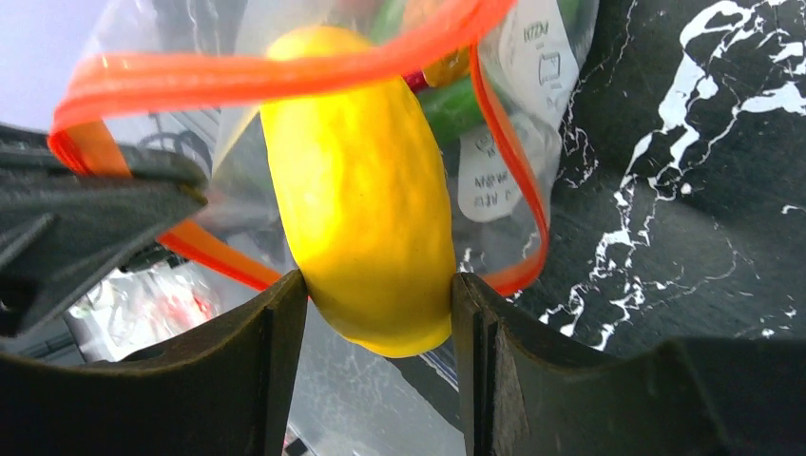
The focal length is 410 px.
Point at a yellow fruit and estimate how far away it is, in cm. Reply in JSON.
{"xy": [354, 151], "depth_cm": 11.8}
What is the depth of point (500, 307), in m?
0.10
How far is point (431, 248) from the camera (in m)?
0.13
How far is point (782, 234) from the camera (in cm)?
16.6
